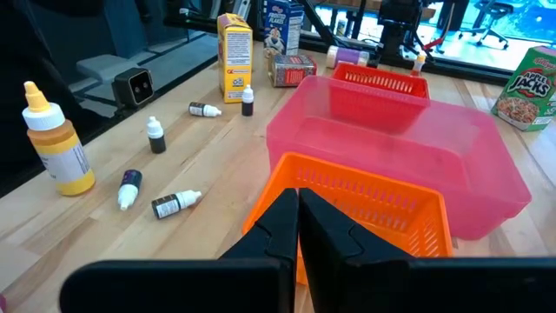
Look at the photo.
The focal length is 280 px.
How should the small white-capped bottle near (168, 204) be displaced, using the camera's left/right, up/down and forward/back directions, so that it sits where the pink box near (420, 140) is? Round it.
Right by 32 cm, then up by 7 cm, then forward by 15 cm
To reach the yellow cap near (39, 104), does the small white-capped bottle need to go left or right, judging by the image?
Left
Does the yellow cap near (39, 104) need to move down or up in the image so that it reaches the small white-capped bottle?
Down
